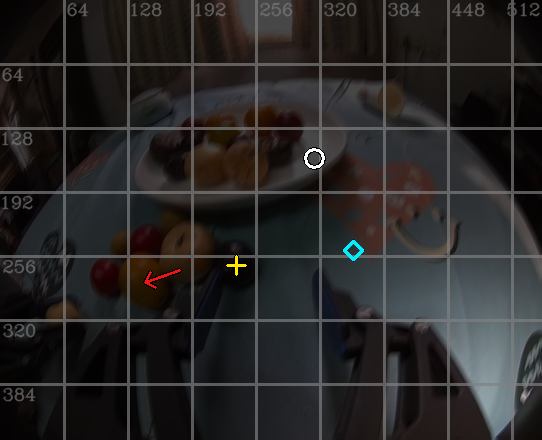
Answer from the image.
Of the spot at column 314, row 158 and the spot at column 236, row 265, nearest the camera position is the spot at column 236, row 265.
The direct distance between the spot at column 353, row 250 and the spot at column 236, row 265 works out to 0.084 metres.
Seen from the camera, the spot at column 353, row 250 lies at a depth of 0.143 metres.
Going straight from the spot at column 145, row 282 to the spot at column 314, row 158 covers 0.198 metres.
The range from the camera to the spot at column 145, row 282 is 0.117 metres.
